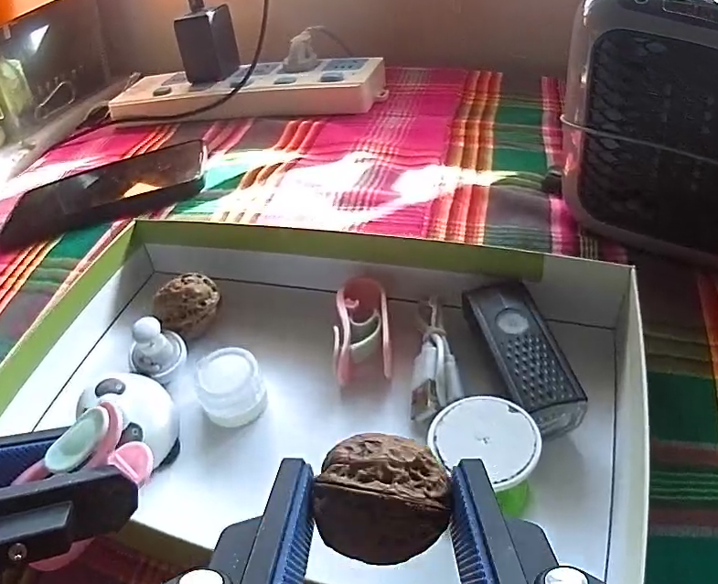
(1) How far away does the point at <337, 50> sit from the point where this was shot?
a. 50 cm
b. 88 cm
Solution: a. 50 cm
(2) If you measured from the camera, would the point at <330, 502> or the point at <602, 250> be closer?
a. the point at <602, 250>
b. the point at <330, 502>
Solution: b. the point at <330, 502>
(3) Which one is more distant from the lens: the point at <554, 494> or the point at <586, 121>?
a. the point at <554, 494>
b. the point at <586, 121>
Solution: b. the point at <586, 121>
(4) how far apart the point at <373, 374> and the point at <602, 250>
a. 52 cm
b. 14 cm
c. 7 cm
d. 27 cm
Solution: b. 14 cm
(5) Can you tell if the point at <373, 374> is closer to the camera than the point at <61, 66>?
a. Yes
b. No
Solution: a. Yes
